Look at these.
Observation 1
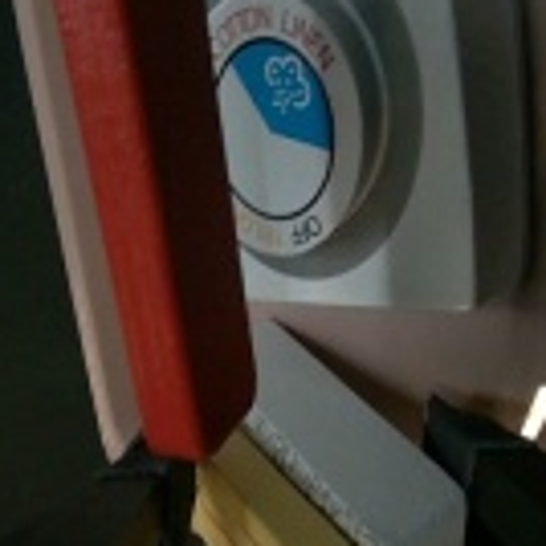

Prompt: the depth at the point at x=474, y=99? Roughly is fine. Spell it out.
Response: One hundred fifteen millimetres

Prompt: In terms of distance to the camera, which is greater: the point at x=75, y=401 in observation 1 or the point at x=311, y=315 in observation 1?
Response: The point at x=75, y=401 in observation 1

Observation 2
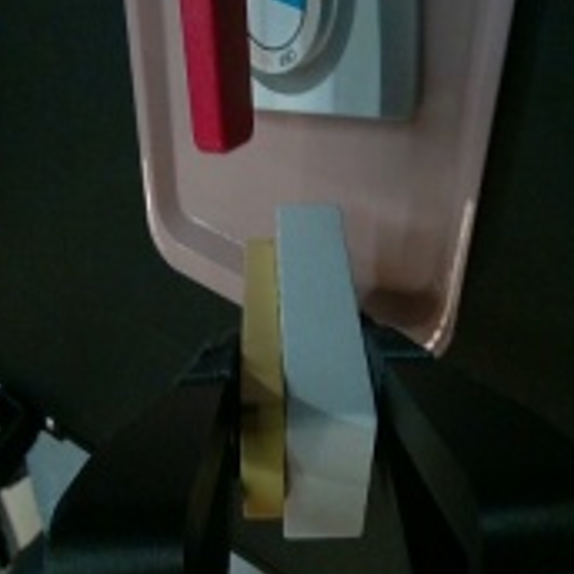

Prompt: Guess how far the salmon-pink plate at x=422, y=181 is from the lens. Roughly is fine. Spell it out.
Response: Two hundred twelve millimetres

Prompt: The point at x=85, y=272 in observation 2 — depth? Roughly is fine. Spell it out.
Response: Three hundred thirty-six millimetres

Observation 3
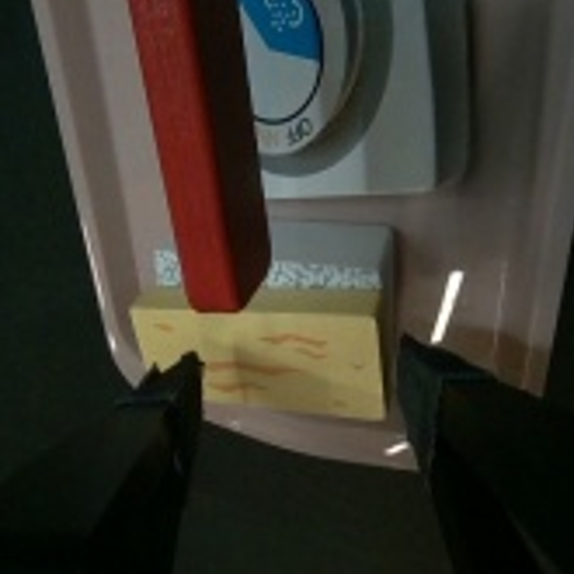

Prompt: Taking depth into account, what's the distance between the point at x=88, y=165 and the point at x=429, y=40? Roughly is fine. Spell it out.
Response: One hundred twenty-five millimetres

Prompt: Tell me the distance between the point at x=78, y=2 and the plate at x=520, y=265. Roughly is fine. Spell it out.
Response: One hundred forty-nine millimetres

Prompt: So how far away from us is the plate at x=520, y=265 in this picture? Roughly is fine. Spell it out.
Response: One hundred fifty-five millimetres

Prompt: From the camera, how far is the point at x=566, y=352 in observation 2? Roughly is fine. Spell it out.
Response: Two hundred twelve millimetres

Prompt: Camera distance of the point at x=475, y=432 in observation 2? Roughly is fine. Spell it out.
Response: Eighty-seven millimetres

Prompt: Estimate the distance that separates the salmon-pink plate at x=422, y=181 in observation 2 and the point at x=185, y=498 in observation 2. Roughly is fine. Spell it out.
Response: One hundred sixty-three millimetres

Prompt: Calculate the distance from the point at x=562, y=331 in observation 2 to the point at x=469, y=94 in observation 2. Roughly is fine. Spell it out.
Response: Eighty-one millimetres

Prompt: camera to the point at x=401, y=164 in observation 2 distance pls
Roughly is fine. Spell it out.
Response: Two hundred fourteen millimetres

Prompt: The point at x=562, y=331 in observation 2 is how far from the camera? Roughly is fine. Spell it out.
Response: Two hundred ten millimetres

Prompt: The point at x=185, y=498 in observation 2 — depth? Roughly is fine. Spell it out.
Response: Seventy-five millimetres

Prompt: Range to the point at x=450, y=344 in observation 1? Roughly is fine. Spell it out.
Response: One hundred fifty-six millimetres

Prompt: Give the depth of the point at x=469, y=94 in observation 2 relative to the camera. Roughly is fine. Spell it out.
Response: One hundred eighty-nine millimetres

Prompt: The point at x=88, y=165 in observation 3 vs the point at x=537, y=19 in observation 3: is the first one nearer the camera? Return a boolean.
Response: False

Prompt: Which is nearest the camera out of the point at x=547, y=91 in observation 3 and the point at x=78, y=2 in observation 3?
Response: The point at x=547, y=91 in observation 3

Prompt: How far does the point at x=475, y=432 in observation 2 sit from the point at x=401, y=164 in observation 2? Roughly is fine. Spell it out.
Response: One hundred thirty-nine millimetres

